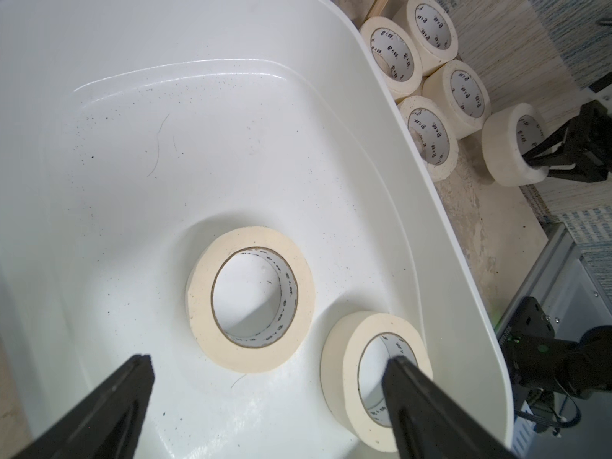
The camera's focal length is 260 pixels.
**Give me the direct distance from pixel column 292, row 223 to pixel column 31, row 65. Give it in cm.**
24 centimetres

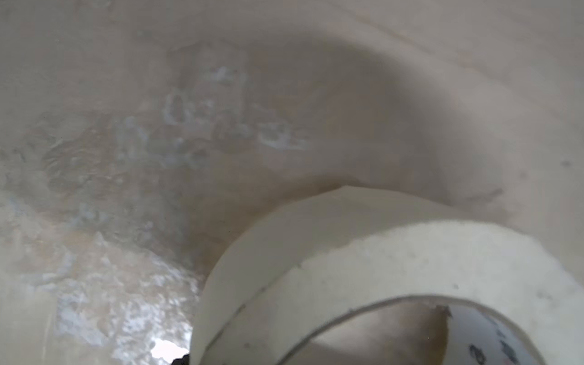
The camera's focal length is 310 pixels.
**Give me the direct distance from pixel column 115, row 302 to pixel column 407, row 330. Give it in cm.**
12 centimetres

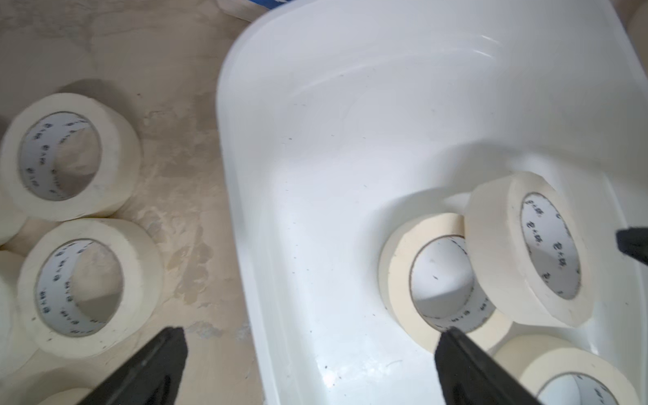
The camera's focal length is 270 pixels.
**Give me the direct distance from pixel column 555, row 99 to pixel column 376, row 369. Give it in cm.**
31 centimetres

